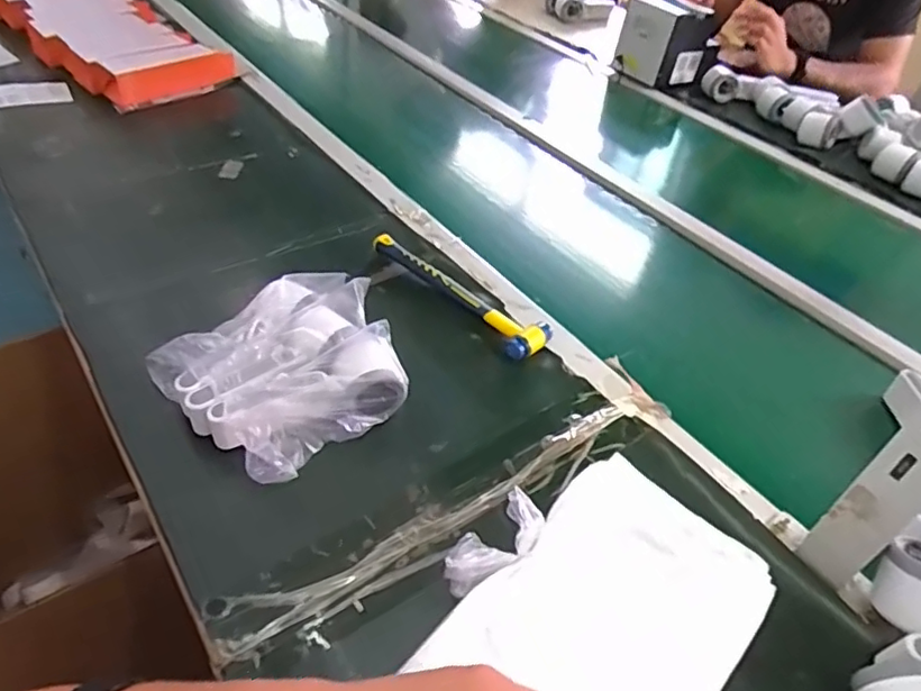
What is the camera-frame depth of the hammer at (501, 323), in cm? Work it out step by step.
Edges: (373, 248), (545, 345)
Actual size across the line of sight ≈ 22.5 cm
Size in pixels = √((545 - 373)² + (345 - 248)²) = 197 px
Focal length ≈ 640 px
Depth = focal length × actual size / size in pixels = 640 × 22.5 / 197 = 73.1 cm
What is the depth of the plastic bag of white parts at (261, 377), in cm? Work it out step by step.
Edges: (163, 396), (369, 278)
Actual size across the line of sight ≈ 21.5 cm
Size in pixels = √((369 - 163)² + (396 - 278)²) = 237 px
Depth = focal length × actual size / size in pixels = 640 × 21.5 / 237 = 58.1 cm
